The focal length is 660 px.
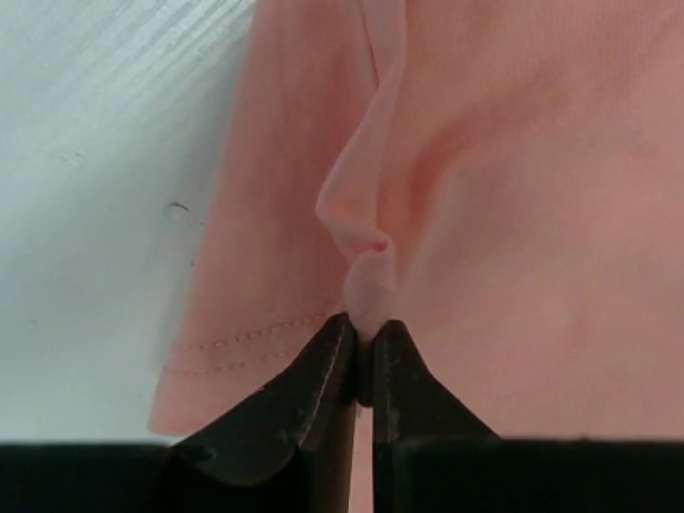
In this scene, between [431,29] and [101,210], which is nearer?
[431,29]

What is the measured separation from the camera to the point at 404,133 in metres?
0.15

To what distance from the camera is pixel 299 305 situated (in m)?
0.17

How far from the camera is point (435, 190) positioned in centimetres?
15.4

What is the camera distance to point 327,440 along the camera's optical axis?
0.09m

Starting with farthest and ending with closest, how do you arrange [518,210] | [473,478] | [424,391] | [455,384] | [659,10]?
[455,384], [518,210], [659,10], [424,391], [473,478]

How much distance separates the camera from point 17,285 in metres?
0.17

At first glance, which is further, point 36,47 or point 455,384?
point 455,384

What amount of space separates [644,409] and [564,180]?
79 millimetres

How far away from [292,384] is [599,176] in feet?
0.30

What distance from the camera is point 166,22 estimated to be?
0.460 ft

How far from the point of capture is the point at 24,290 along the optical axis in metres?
0.17

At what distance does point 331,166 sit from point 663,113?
0.08 metres

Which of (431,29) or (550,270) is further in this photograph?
(550,270)

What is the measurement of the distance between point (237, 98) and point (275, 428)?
84 millimetres

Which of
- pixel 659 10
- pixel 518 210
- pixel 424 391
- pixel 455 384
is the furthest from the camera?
pixel 455 384

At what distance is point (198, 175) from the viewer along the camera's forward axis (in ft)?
0.51

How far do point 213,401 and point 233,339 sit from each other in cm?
2.2

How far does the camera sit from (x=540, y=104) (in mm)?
143

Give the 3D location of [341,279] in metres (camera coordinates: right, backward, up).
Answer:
(0.000, -0.168, -0.006)

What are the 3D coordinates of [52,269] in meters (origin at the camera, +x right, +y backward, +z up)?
(-0.072, -0.169, -0.003)

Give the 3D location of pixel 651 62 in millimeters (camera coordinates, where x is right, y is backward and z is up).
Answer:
(68, -138, 42)

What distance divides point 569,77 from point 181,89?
8.5 centimetres
